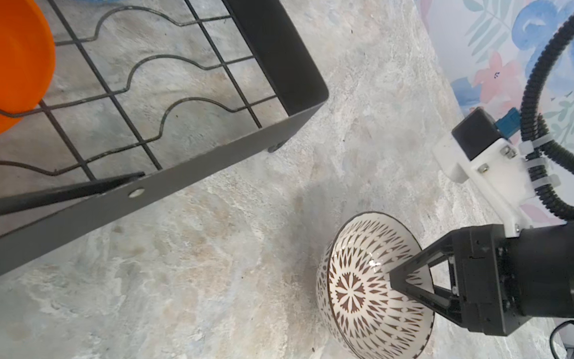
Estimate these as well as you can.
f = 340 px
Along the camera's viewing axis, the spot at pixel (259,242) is 27.4 centimetres out.
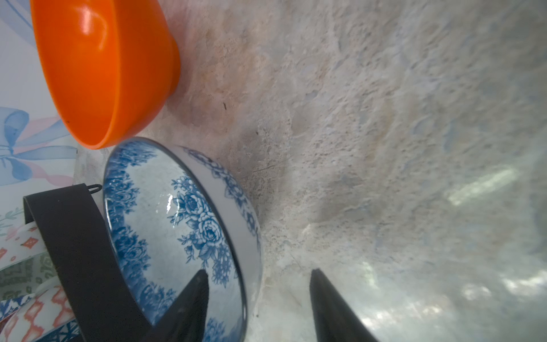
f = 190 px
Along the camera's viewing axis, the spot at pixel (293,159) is 11.2 centimetres out.
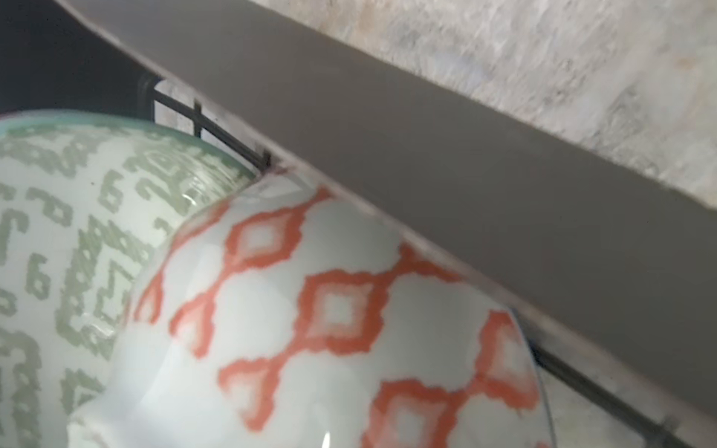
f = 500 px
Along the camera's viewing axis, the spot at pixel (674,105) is 8.9 centimetres out.
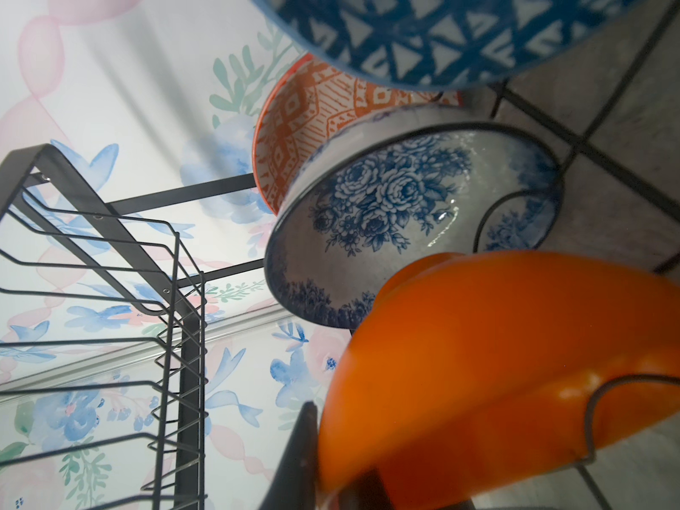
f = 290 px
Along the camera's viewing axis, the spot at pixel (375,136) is 8.1 centimetres out.
